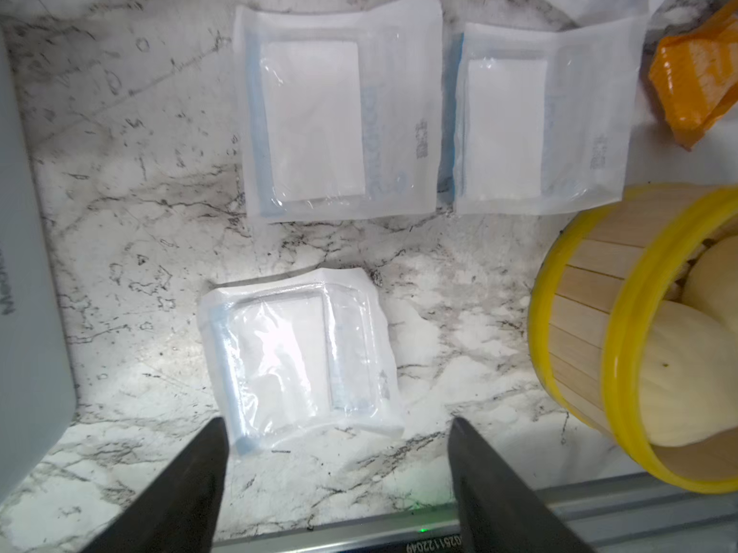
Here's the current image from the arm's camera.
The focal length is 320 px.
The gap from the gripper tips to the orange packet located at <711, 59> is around 293 millimetres.
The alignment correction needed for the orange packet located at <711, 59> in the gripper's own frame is 222 millimetres right and 101 millimetres up.
